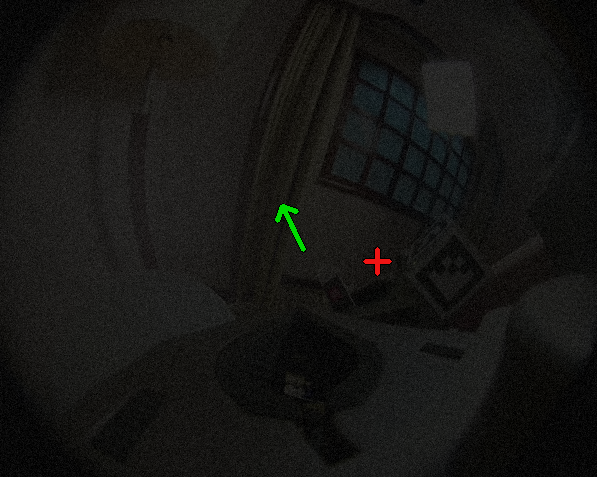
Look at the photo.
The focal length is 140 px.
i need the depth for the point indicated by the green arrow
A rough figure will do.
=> 27 inches.
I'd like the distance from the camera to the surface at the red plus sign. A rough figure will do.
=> 49 inches.
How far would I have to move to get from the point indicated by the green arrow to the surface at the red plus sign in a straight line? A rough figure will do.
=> 43 inches.
